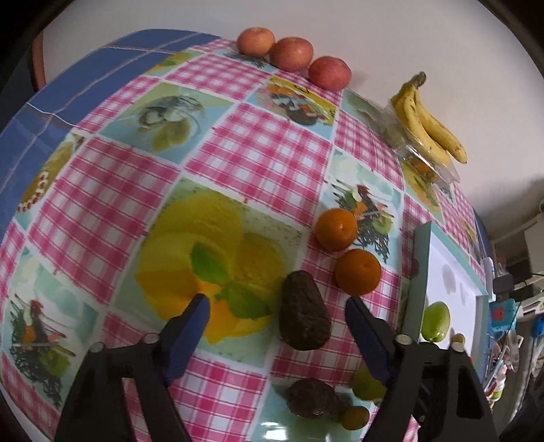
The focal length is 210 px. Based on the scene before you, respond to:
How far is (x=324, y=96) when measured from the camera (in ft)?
0.946

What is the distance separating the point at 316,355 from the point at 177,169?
0.189 meters

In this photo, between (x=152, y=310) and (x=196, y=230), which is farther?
(x=196, y=230)

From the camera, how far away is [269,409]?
0.115m

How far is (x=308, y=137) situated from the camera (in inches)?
8.68

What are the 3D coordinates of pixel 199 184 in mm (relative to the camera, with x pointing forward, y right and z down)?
(158, -62, -45)

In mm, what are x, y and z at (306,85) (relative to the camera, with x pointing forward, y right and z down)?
(283, 54, -261)

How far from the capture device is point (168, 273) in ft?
0.422

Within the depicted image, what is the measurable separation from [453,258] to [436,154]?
0.572 feet

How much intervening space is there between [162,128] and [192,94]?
0.068 m

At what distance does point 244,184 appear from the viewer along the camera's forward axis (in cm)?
17.2

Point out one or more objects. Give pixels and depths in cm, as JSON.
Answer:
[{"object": "dark avocado", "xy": [303, 311], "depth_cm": 12.5}, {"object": "bench", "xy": [258, 150], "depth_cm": 19.1}]

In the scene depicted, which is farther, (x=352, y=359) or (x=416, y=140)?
(x=416, y=140)

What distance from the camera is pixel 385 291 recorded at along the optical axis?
18.8cm

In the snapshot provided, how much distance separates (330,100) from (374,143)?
0.357 feet

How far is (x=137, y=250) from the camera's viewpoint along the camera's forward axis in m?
0.125

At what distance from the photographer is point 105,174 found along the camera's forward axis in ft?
0.427

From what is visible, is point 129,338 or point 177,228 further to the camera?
point 177,228
